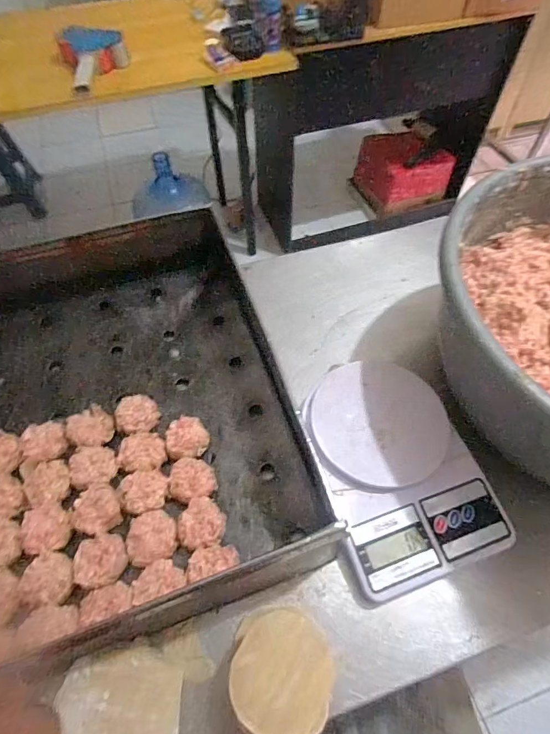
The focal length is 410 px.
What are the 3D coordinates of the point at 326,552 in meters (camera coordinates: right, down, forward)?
(0.048, 0.170, 0.382)

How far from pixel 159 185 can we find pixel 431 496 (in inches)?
50.96

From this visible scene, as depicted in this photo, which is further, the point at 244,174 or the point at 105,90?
the point at 244,174

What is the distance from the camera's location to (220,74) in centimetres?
105.5

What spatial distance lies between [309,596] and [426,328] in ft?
1.088

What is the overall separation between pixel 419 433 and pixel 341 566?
146mm

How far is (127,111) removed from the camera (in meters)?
2.149

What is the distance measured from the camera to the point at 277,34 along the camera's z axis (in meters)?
1.087

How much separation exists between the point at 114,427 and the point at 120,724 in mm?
237

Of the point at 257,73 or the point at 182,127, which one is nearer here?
the point at 257,73

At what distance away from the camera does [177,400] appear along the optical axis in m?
0.459

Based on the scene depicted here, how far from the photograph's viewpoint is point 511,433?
39.3 cm

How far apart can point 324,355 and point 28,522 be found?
1.131 feet

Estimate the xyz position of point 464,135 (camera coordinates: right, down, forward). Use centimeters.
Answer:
(71.2, -86.6, 152.2)

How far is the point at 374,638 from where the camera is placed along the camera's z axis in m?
0.349

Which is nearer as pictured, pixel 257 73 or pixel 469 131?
pixel 257 73

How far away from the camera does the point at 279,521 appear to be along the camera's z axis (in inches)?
15.15

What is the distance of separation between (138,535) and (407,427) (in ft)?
0.889

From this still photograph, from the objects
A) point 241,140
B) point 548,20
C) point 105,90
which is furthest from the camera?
point 548,20

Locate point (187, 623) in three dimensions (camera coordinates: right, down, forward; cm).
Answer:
(-7.3, 21.7, 35.4)

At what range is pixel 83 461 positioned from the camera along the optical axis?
402 millimetres

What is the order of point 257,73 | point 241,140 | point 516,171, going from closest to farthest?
point 516,171 → point 257,73 → point 241,140

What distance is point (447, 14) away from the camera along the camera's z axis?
1.176 meters
